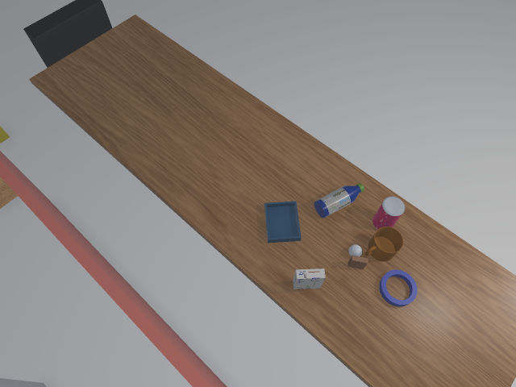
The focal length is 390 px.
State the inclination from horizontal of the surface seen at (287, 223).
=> About 0°.
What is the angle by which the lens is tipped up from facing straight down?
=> About 29°.
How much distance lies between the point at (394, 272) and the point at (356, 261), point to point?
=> About 123 mm.
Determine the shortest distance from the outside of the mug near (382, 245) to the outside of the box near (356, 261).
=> About 19 mm.
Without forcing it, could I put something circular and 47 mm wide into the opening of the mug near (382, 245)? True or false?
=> True.
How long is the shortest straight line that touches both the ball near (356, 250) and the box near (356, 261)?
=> About 11 mm.
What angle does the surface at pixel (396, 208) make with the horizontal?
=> About 0°.
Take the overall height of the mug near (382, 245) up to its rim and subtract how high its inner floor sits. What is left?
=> About 74 mm.
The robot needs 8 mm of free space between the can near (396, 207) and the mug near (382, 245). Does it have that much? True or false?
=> True.
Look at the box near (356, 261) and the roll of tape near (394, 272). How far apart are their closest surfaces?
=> About 58 mm.
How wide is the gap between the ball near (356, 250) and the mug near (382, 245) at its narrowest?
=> About 10 mm.
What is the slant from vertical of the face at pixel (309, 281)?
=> About 1°.
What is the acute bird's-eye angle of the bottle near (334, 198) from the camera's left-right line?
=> About 30°.
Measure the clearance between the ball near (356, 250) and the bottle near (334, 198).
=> About 119 mm.
